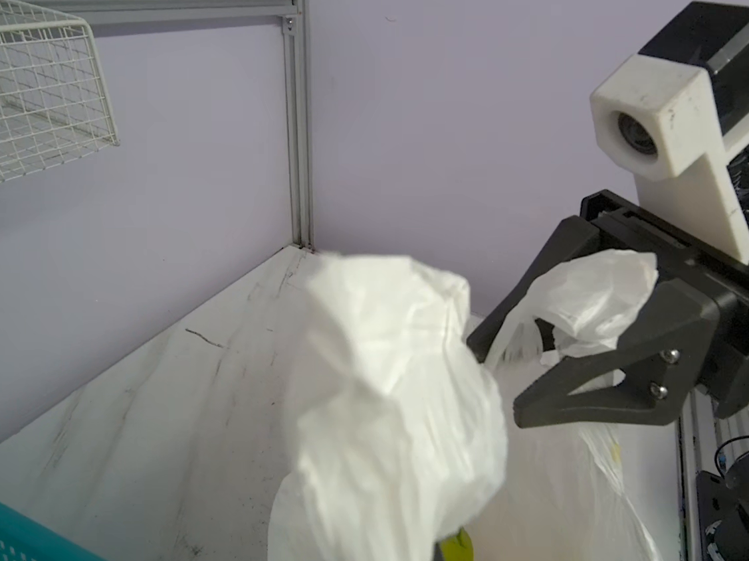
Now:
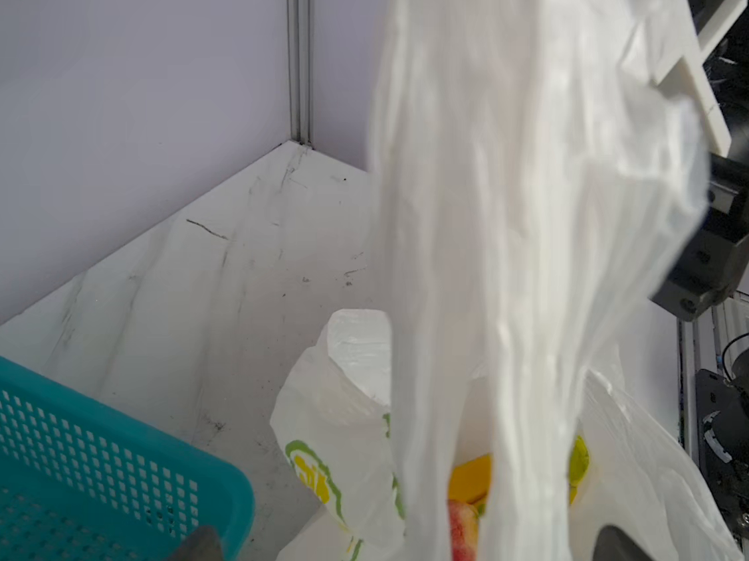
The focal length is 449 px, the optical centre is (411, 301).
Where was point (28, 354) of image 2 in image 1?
[18, 475]
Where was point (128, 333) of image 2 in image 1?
[117, 450]
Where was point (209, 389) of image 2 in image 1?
[190, 509]
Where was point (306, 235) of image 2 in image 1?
[298, 339]
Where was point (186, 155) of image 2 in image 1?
[188, 268]
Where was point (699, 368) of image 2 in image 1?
[700, 469]
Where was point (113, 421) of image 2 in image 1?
out of view
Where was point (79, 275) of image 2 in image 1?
[77, 390]
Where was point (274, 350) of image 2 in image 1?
[258, 464]
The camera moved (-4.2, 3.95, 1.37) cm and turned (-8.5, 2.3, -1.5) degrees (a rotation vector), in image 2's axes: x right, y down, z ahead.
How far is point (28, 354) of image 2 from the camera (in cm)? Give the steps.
Match in image 1: (18, 475)
Lens distortion: small, but non-square pixels can throw off triangulation
Estimated depth ≈ 45.2 cm
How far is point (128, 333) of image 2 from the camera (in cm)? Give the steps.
Match in image 1: (117, 450)
Lens distortion: small, but non-square pixels can throw off triangulation
Estimated depth ≈ 48.9 cm
